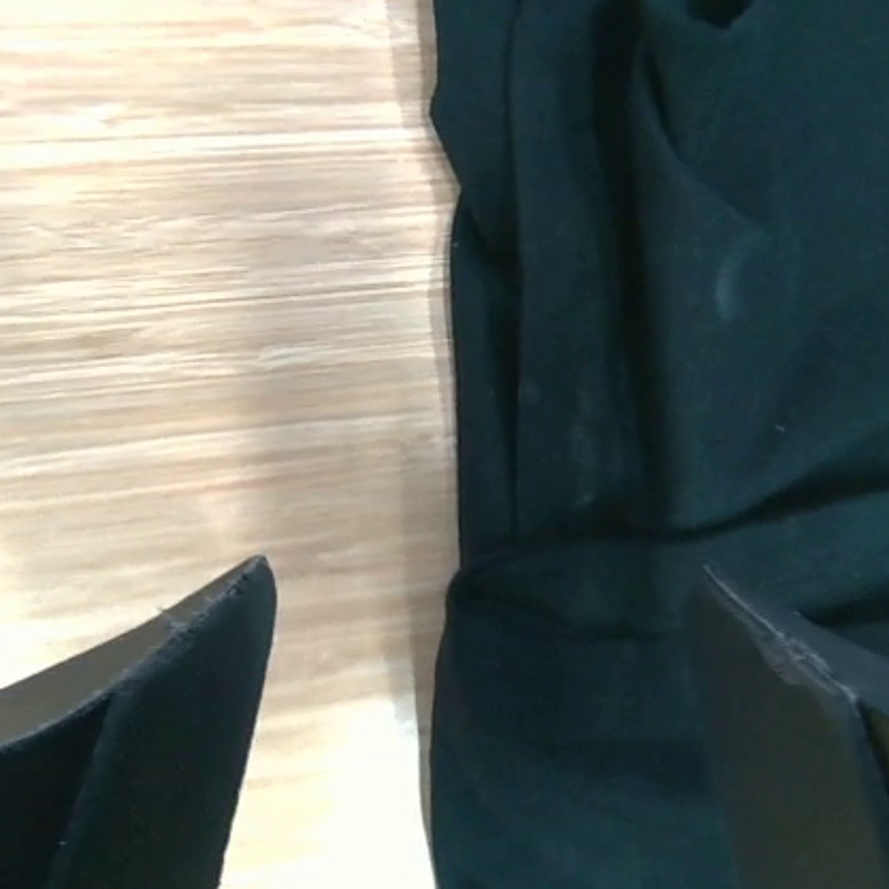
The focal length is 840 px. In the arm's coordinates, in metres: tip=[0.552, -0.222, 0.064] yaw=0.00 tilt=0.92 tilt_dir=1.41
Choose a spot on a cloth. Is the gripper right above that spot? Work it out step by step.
Cloth: at (817, 252)
Where the gripper would land: (454, 566)
Error right in the picture ≈ 0.086 m
Error up in the picture ≈ 0.073 m
Picture right, in the arm's axes = (cos(yaw), sin(yaw)) = (cos(0.00), sin(0.00)) = (1.000, 0.000)
Picture up, in the arm's axes = (-sin(yaw), cos(yaw)) = (0.000, 1.000)
Move = error right × picture right + error up × picture up = 0.086 × (1.000, 0.000) + 0.073 × (0.000, 1.000) = (0.086, 0.073) m
Target = tip + move = (0.552, -0.222) + (0.086, 0.073) = (0.638, -0.149) m
Length of the move = √(0.086² + 0.073²) = 0.113 m
Lined up (within 0.02 m)? 0.113 ≥ 0.02, so no
